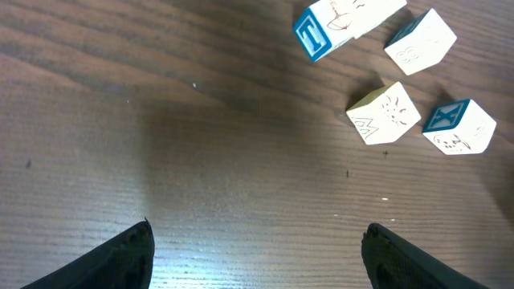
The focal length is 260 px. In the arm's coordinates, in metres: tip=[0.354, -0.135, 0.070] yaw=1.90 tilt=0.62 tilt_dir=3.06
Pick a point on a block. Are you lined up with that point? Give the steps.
Block: at (461, 125)
Where the gripper would land, going straight down: (224, 208)
Error right in the picture: about 0.166 m
Error up in the picture: about 0.059 m
Picture right, in the arm's axes = (cos(yaw), sin(yaw)) = (cos(1.90), sin(1.90)) = (-0.323, 0.946)
Picture up, in the arm's axes = (-sin(yaw), cos(yaw)) = (-0.946, -0.323)
Move = error right * picture right + error up * picture up = 0.166 * (-0.323, 0.946) + 0.059 * (-0.946, -0.323) = (-0.109, 0.138) m
New position = tip + move = (0.354, -0.135) + (-0.109, 0.138) = (0.245, 0.003) m
Length of the move = sqrt((-0.109)^2 + 0.138^2) = 0.176 m
Lined up (within 0.02 m)? 0.176 >= 0.02, so no
